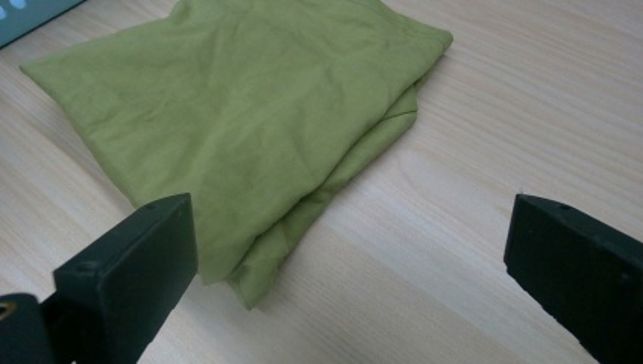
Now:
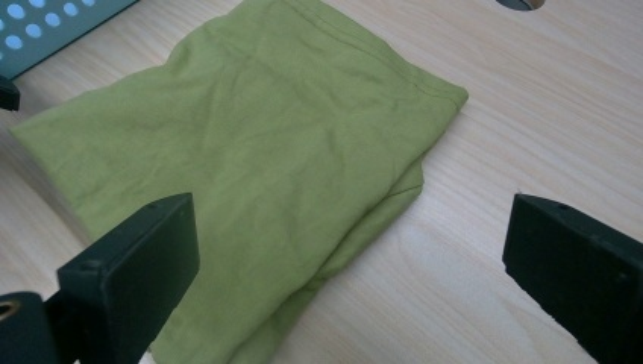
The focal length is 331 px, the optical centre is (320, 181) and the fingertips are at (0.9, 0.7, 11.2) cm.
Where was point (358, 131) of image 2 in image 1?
[354, 67]
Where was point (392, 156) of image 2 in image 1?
[387, 83]
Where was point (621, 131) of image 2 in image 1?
[592, 66]
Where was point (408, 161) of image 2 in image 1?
[403, 88]
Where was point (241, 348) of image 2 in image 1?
[260, 239]
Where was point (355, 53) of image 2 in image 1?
[346, 4]
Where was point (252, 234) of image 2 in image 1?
[261, 150]
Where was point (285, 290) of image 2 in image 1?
[297, 192]
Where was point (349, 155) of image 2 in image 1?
[347, 85]
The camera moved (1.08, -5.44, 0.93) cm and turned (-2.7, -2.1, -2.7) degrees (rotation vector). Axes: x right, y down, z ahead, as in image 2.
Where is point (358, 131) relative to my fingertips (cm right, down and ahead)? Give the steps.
Match in image 1: (354, 67)
Lens distortion: small
Without the rotation = (354, 67) rotated by (2.7, 2.1, 2.7) degrees = (373, 51)
Shift in y = 51 - 131 = -80 px
Pixels from centre = 51 - 181 = -130 px
Depth = (focal length * move down - pixels from centre * move ahead) / shift = (331 * (-5.44) - (-130) * 0.93) / (-80) = (-1800.64 - (-120.9)) / (-80) = -1679.74 / (-80) = 21.0 cm
Right of the camera = (x - centre x) * depth / focal length = (358 - 320) * 21.0 / 331 = 2.4 cm
Down from the camera = (y - centre y) * depth / focal length = (131 - 181) * 21.0 / 331 = -3.2 cm
Offset = (right, down, depth) - fingertips = (2.4, -3.2, 21.0) - (0.9, 0.7, 11.2) = (1.5, -3.9, 9.8) cm
Is that point where the fingertips would close? no
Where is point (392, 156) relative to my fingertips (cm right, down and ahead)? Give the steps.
Match in image 1: (387, 83)
Lens distortion: small
Without the rotation = (387, 83) rotated by (2.7, 2.1, 2.7) degrees = (406, 69)
Shift in y = 69 - 156 = -87 px
Pixels from centre = 69 - 181 = -112 px
Depth = (focal length * move down - pixels from centre * move ahead) / shift = (331 * (-5.44) - (-112) * 0.93) / (-87) = (-1800.64 - (-104.16)) / (-87) = -1696.48 / (-87) = 19.5 cm
Right of the camera = (x - centre x) * depth / focal length = (392 - 320) * 19.5 / 331 = 4.2 cm
Down from the camera = (y - centre y) * depth / focal length = (156 - 181) * 19.5 / 331 = -1.5 cm
Offset = (right, down, depth) - fingertips = (4.2, -1.5, 19.5) - (0.9, 0.7, 11.2) = (3.3, -2.2, 8.3) cm
Is that point where the fingertips would close? no
